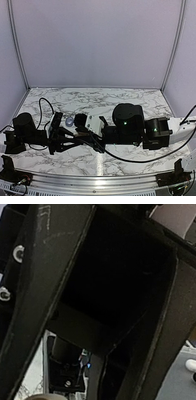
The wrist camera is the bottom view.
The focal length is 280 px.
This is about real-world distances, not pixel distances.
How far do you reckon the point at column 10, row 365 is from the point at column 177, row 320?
53 millimetres or so.

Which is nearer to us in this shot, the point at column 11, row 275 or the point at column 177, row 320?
The point at column 177, row 320, by the look of it.

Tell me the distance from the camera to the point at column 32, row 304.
It's 71 millimetres away.

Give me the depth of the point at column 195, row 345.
The camera is 913 millimetres from the point at column 195, row 345.

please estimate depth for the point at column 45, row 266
Approximately 77 millimetres.

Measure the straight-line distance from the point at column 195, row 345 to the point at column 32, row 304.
Roughly 921 millimetres.

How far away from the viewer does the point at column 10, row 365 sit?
It's roughly 64 millimetres from the lens.

